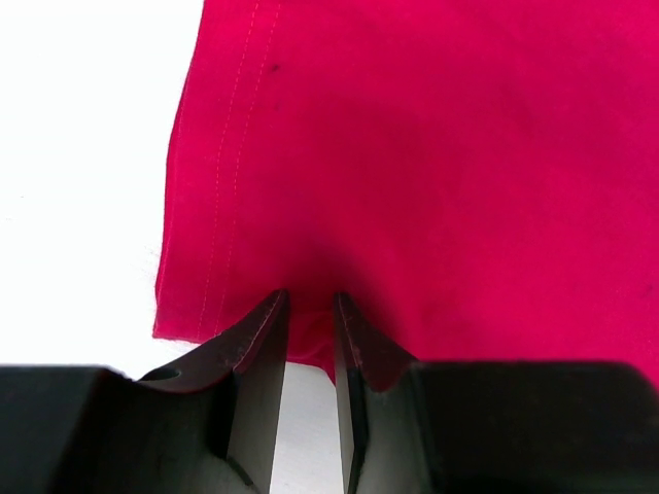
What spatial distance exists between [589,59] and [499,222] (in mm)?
59

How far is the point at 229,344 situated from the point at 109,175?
0.279ft

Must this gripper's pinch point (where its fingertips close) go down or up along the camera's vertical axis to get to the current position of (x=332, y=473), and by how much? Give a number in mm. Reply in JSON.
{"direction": "down", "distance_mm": 85}

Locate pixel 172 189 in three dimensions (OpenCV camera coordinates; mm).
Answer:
(-53, -22, 140)

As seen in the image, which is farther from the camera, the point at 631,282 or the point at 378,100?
the point at 631,282

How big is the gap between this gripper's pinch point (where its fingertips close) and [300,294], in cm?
0.6

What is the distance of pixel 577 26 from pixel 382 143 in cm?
7.0

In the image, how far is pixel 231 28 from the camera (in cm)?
12.4

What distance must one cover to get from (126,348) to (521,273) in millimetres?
158

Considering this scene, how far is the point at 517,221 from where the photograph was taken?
14.5cm

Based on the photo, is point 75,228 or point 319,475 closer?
point 75,228

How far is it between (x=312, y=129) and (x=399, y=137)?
2.9cm

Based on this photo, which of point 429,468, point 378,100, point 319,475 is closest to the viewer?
point 429,468

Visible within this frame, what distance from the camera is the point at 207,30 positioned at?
0.124 m

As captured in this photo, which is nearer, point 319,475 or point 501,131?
point 501,131

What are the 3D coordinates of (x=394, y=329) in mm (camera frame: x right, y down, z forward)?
(27, 30, 157)

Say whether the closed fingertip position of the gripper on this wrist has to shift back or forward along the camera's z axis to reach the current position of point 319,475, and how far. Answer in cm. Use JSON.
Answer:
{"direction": "forward", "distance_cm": 3.5}

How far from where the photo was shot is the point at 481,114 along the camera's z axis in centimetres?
13.3

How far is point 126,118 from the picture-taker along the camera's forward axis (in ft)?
0.436

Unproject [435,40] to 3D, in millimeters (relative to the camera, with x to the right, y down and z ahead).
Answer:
(35, -67, 126)

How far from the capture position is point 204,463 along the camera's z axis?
0.202 ft

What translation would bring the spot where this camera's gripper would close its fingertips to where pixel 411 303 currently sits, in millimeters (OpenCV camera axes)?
(39, 2, 5)

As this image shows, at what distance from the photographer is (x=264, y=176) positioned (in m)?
0.139

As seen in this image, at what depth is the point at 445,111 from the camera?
0.435 ft

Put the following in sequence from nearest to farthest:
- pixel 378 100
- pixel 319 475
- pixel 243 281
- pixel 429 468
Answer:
1. pixel 429 468
2. pixel 378 100
3. pixel 243 281
4. pixel 319 475

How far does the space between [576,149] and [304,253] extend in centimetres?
10.1

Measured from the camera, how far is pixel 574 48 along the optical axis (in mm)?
127
